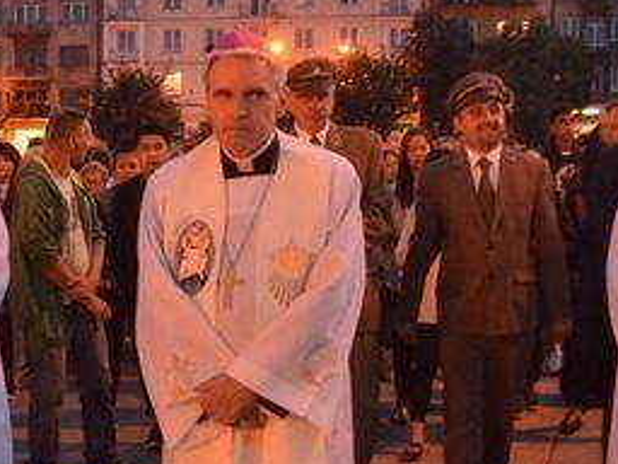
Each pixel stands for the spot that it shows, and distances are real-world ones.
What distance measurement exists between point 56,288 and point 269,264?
12.5 ft

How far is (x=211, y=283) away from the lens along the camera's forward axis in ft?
12.9

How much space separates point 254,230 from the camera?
394 cm

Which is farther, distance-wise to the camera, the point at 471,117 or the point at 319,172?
the point at 471,117

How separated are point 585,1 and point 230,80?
61.4 metres

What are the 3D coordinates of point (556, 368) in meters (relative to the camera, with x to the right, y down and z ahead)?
(2.22, 1.22, 11.84)

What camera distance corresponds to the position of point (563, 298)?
660 cm

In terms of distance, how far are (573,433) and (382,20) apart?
56441 millimetres

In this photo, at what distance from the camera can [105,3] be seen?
222 ft

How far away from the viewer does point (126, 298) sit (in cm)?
952

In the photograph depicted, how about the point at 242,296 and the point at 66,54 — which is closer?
the point at 242,296

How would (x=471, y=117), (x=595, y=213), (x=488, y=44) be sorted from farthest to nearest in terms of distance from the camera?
1. (x=488, y=44)
2. (x=595, y=213)
3. (x=471, y=117)

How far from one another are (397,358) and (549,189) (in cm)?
277

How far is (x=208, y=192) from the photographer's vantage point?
13.1 ft

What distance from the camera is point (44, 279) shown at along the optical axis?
739cm

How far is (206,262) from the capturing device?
12.9 ft

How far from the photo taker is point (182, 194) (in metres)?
4.01

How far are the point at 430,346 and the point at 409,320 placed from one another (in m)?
1.51

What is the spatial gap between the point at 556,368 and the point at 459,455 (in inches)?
235

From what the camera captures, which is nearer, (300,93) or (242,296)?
(242,296)

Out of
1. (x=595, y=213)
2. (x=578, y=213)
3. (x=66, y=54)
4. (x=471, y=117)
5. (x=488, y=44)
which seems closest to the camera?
(x=471, y=117)

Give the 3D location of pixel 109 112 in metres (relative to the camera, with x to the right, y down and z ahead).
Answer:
(-7.77, -4.64, 52.05)

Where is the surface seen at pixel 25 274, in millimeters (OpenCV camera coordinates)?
(-1576, 236, 7354)
